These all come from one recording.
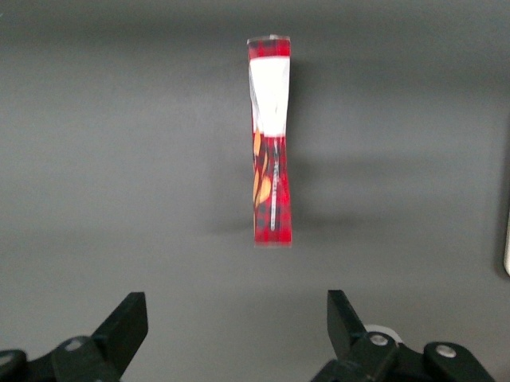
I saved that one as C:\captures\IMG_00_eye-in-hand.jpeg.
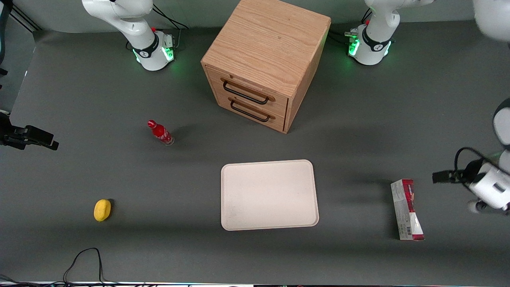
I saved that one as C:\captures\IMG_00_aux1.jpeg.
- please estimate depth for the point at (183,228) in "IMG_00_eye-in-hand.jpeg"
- Approximately 43.6cm.
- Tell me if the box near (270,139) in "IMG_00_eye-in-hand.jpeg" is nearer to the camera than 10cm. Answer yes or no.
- no
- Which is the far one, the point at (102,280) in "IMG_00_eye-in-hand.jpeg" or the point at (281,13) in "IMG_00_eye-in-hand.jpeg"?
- That's the point at (102,280) in "IMG_00_eye-in-hand.jpeg".
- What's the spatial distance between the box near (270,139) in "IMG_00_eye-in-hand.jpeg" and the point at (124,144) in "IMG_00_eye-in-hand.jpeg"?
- Roughly 21.2cm in a straight line.
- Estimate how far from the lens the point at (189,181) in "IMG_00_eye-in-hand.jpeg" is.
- The depth is 42.0cm.
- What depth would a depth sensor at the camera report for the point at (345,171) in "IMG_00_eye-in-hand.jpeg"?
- I'd say 41.2cm.
